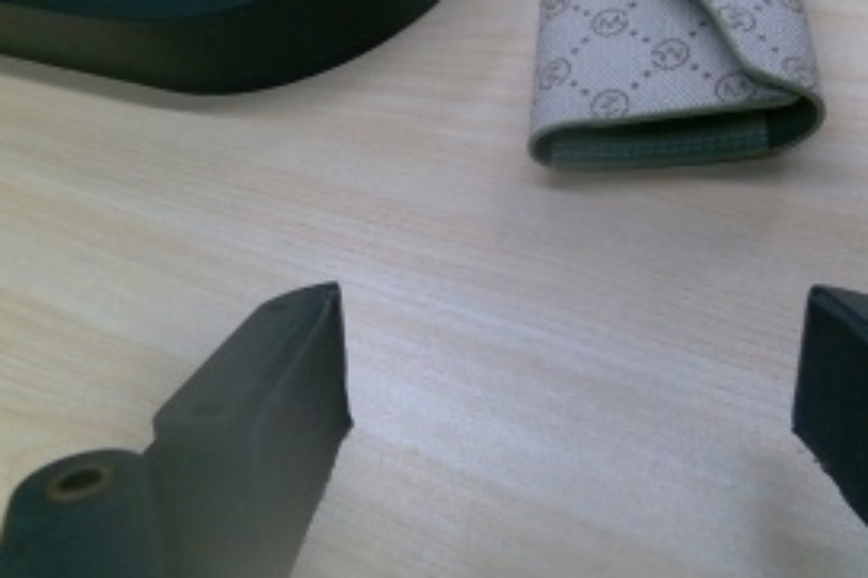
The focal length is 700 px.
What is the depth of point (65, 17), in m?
0.21
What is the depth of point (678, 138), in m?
0.16
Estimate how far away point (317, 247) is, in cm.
17.7
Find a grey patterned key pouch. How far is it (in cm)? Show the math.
Position in the image: (671, 33)
Endpoints: (537, 35), (808, 35)
Span in the image = 808 - 537 = 271 px
Actual span ≈ 6.3 cm
Depth = focal length · actual span / span in the image = 700 · 6.3 / 271 = 16.3 cm
